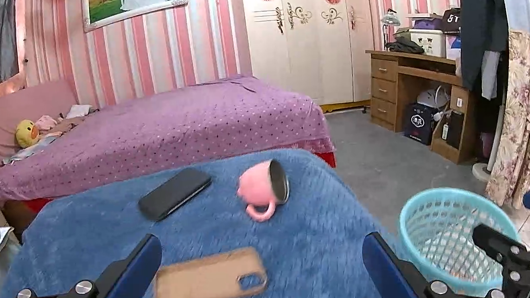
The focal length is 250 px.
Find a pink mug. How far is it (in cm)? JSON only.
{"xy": [263, 186], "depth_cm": 40.0}
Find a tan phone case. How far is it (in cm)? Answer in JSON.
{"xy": [206, 281], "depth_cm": 29.5}
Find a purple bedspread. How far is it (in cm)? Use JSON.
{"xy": [235, 116], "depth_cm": 111.8}
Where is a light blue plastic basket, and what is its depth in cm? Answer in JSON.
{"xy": [438, 220], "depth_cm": 40.9}
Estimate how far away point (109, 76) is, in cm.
247.3
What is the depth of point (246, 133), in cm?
113.3
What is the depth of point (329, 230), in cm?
35.9
